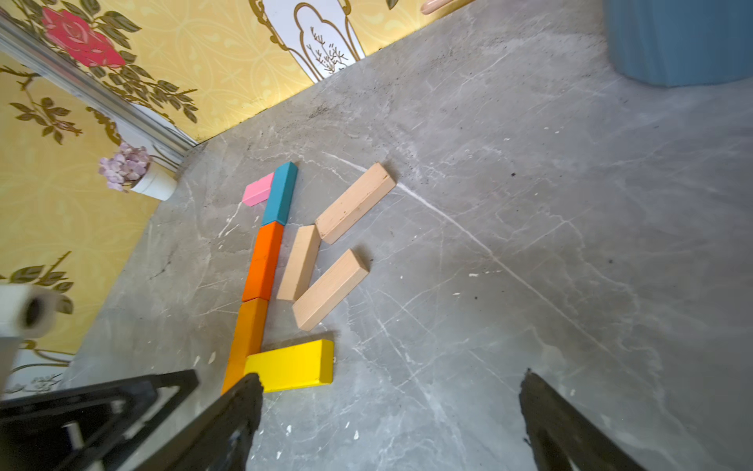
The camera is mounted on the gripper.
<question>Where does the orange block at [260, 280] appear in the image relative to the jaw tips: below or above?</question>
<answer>above</answer>
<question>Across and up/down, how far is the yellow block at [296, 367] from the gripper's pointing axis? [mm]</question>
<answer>73 mm left, then 96 mm down</answer>
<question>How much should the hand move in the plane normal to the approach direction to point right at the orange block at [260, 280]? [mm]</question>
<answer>139 mm left, then 82 mm down</answer>
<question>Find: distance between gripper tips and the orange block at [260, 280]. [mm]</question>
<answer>240 mm</answer>
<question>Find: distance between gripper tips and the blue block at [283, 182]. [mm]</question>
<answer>314 mm</answer>
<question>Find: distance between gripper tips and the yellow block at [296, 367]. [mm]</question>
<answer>147 mm</answer>
